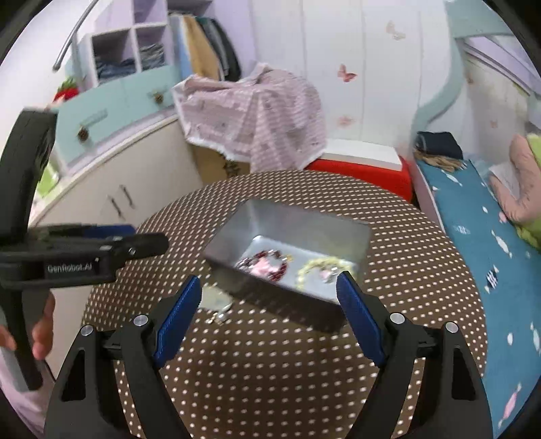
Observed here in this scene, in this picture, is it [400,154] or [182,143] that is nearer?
[182,143]

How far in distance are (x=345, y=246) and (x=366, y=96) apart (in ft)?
4.511

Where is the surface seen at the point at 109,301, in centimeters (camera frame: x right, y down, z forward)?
(-22.5, 11.1, 22.2)

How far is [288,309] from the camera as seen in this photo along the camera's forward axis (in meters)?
0.175

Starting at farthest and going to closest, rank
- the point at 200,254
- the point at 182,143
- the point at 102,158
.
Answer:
the point at 182,143
the point at 102,158
the point at 200,254

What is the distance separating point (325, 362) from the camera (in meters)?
0.158

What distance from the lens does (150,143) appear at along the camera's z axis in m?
0.776

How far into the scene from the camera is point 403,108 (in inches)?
40.51

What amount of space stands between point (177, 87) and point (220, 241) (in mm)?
967

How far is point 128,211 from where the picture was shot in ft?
2.428

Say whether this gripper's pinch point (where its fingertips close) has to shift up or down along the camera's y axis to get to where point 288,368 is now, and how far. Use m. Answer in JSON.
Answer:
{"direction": "down", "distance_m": 0.096}

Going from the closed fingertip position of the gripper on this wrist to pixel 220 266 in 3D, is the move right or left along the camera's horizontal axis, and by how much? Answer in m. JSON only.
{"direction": "left", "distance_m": 0.042}

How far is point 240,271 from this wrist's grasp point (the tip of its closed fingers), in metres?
0.046

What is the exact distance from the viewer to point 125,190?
0.705 m

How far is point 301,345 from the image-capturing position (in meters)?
0.175

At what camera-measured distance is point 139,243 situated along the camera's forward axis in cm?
12.7

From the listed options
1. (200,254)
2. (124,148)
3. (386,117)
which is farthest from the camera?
(386,117)

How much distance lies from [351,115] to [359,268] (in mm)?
1384

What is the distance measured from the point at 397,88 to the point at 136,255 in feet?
5.134

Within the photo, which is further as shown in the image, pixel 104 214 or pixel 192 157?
pixel 192 157

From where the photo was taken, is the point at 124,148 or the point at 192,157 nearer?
the point at 124,148

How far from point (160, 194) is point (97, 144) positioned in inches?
15.74

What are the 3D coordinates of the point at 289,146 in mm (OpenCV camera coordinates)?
(113, -386, 981)

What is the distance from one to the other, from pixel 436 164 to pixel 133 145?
1596mm

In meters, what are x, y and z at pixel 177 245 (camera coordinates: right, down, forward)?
(-0.134, 0.032, 0.294)

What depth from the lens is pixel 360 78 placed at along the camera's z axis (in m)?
1.030

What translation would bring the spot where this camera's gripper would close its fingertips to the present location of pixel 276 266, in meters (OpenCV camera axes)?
(0.011, 0.013, 0.117)
